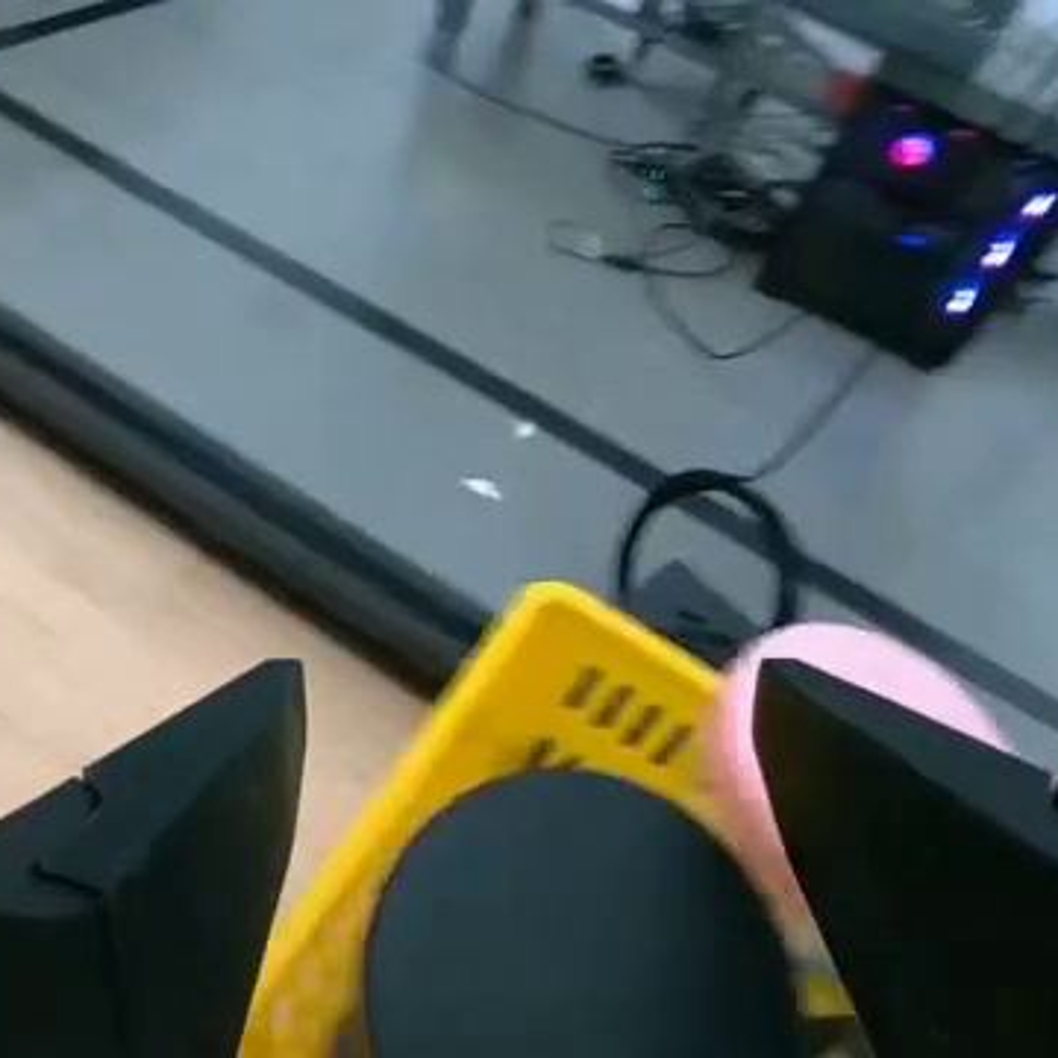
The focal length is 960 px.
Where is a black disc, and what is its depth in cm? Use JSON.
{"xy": [571, 938], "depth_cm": 9.9}
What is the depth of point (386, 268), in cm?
182.9
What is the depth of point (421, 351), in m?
1.70
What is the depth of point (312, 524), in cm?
23.7
